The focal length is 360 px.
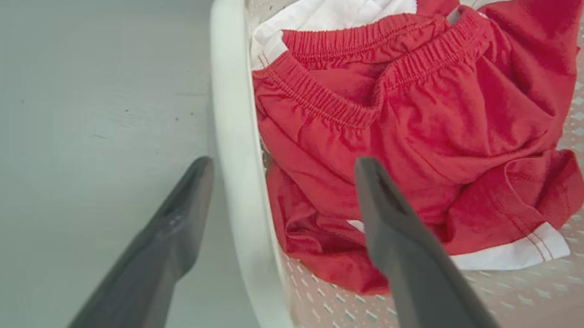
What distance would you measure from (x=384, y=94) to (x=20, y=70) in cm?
22.9

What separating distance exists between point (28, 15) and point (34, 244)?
14.6cm

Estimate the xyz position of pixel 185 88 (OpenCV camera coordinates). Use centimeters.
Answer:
(-7.2, -5.1, 23.7)

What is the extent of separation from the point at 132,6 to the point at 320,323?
227mm

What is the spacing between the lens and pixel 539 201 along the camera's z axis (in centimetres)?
24.4

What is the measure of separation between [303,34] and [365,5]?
0.044 meters

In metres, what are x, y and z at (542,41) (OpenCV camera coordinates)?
(0.172, -0.084, 0.240)

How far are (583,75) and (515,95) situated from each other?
0.094 m

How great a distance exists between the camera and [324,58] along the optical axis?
0.215 m

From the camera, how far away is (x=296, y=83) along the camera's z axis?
190 mm

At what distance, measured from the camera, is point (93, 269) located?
22.4 centimetres

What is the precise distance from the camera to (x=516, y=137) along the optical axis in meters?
0.217

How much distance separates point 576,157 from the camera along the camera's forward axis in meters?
0.268

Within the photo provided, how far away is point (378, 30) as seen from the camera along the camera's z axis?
8.36 inches

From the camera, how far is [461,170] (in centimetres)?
21.7

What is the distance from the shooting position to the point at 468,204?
0.233 m

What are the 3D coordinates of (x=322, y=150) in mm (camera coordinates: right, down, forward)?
(18, -7, 203)

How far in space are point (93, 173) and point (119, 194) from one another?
2.1 centimetres
